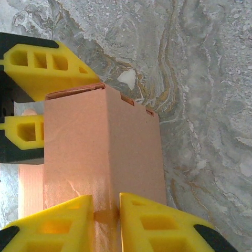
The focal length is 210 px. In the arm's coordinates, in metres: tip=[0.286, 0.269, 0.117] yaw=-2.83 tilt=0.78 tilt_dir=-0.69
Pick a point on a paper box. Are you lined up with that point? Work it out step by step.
Paper box: pixel (103, 147)
Where the gripper would land if lowered straight down: (106, 203)
Offset right in the picture ≈ 0.001 m
Offset up in the picture ≈ 0.025 m
Picture right, in the arm's axes = (cos(yaw), sin(yaw)) = (cos(-2.83), sin(-2.83)) = (-0.952, -0.307)
Picture up, in the arm's axes = (-sin(yaw), cos(yaw)) = (0.307, -0.952)
Move = offset right × picture right + offset up × picture up = 0.001 × (-0.952, -0.307) + 0.025 × (0.307, -0.952) = (0.007, -0.024) m
Target = tip + move = (0.286, 0.269) + (0.007, -0.024) = (0.293, 0.245) m
Length of the move = √(0.007² + (-0.024)²) = 0.025 m
Lined up (within 0.02 m)? 0.025 ≥ 0.02, so no
